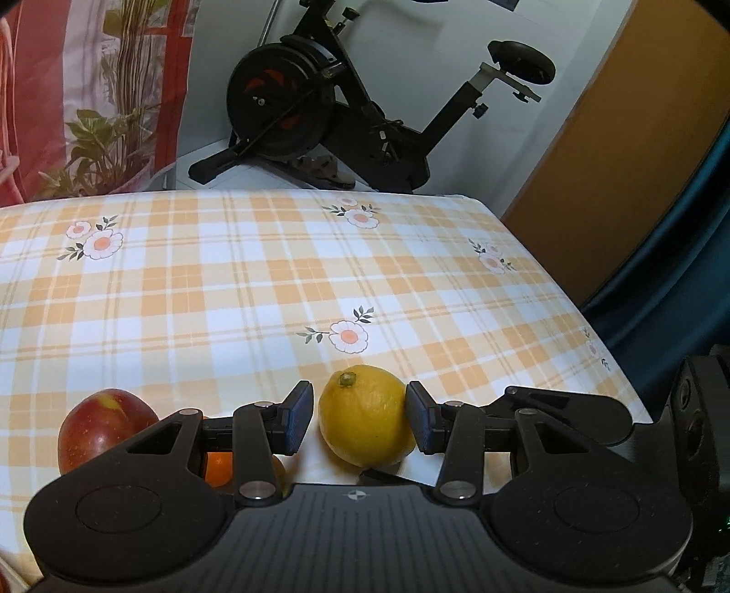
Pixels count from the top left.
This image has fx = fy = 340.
Question: need distance the exercise bike at <319, 113> to the red apple at <105, 424>
Measure in centimeters. Format: JSON
Answer: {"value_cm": 115.8}

Question: The exercise bike at <319, 113> is how far from the camera? Measure in centimeters. Format: JSON
Answer: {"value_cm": 102.0}

Question: distance from camera to the yellow lemon at <365, 420>? Measure in centimeters. Format: JSON
Answer: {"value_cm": 14.6}

Question: Now find how far the checked tablecloth at <274, 283> is from pixel <608, 165>. Measure in centimeters. Format: JSON
Answer: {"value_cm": 72.1}

Question: Okay, the checked tablecloth at <274, 283> versus the red apple at <105, 424>: which one's closer to the camera? Format: JSON
Answer: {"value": "red apple"}

Question: Okay, how far behind pixel <395, 435> does pixel <507, 201> sit? Measure in centimeters. Format: JSON
Answer: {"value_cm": 107.3}

